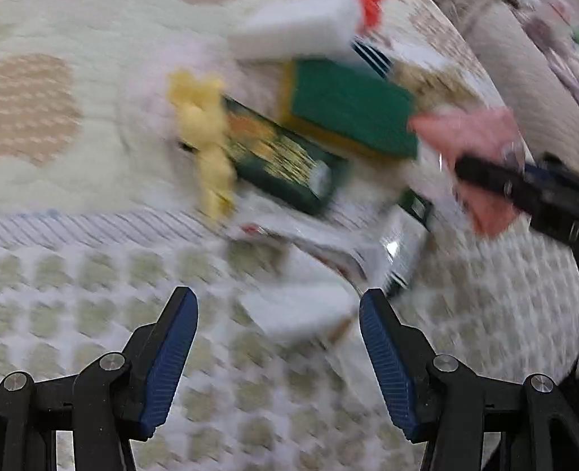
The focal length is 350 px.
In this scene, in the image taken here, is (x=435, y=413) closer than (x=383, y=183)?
Yes

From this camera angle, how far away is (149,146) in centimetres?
18.9

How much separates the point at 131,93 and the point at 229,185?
0.321 feet

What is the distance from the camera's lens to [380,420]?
0.555 feet

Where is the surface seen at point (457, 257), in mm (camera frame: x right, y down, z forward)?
(122, 17, 232)

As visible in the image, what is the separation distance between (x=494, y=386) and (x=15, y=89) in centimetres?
29.5

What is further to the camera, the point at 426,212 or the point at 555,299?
the point at 555,299

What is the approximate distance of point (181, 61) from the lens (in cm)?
22.0

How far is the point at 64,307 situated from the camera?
0.466 feet

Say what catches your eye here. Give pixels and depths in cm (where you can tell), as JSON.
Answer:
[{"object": "quilted patchwork table cover", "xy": [18, 194], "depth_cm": 15.0}, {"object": "white paper scrap", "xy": [294, 307]}, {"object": "wrapper", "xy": [469, 132], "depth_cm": 18.3}]

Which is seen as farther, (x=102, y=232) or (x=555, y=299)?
(x=555, y=299)

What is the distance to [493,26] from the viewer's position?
870 millimetres

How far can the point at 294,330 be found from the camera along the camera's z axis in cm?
14.6

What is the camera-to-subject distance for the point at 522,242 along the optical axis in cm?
26.9

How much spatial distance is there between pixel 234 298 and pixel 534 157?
3.122 feet

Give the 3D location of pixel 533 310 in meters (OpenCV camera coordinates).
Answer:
(0.211, 0.068, 0.243)

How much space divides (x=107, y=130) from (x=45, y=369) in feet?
0.46

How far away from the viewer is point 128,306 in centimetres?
15.4
